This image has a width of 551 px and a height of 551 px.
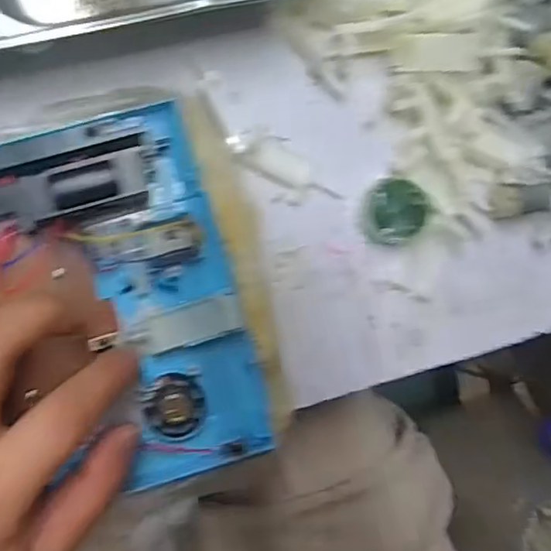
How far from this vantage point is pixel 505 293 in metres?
0.341

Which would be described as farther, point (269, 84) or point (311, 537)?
point (311, 537)

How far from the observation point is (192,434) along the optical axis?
0.888 feet

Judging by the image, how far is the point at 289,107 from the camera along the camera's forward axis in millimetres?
318

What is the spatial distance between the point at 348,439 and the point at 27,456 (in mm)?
240

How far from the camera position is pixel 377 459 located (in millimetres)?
408

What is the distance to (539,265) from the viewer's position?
1.133 ft

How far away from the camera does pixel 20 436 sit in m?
0.202

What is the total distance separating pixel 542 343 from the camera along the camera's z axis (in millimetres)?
852

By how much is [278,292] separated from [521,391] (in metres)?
0.612

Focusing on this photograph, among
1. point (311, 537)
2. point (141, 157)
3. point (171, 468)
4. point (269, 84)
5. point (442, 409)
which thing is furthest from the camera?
point (442, 409)

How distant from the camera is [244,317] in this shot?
269 mm

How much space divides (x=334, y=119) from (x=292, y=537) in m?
0.240

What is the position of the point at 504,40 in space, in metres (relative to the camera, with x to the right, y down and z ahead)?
(0.115, -0.120, 0.318)

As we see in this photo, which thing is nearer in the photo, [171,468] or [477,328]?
[171,468]

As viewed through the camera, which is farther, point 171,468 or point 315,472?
point 315,472

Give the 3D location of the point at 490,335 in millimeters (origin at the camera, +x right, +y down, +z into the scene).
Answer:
(111, 31, 339)

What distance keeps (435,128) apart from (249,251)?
0.116m

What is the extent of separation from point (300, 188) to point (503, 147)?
0.353 feet

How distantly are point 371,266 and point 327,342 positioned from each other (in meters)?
0.046

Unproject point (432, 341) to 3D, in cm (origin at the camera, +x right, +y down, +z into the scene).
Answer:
(8.0, 3.4, 33.4)

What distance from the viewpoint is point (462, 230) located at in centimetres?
33.3

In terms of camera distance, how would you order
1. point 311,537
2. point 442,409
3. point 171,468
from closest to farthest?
point 171,468
point 311,537
point 442,409
